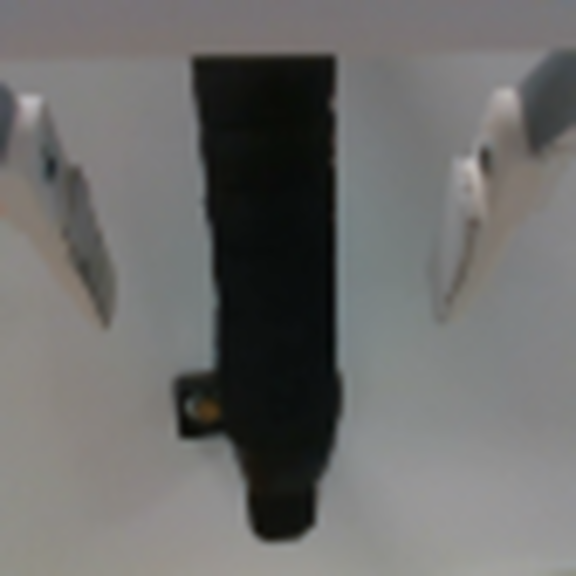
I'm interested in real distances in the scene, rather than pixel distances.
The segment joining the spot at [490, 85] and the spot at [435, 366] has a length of 12 centimeters.
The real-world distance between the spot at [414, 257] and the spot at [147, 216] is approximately 11 centimeters.
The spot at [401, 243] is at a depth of 31 centimeters.
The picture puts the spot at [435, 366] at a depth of 32 centimeters.
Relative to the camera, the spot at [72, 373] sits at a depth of 29 centimeters.
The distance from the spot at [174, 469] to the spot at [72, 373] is 6 centimeters.
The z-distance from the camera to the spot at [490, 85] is 30 centimeters.
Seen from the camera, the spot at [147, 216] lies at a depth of 28 centimeters.
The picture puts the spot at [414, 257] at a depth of 31 centimeters.
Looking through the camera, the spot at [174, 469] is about 30 centimeters away.
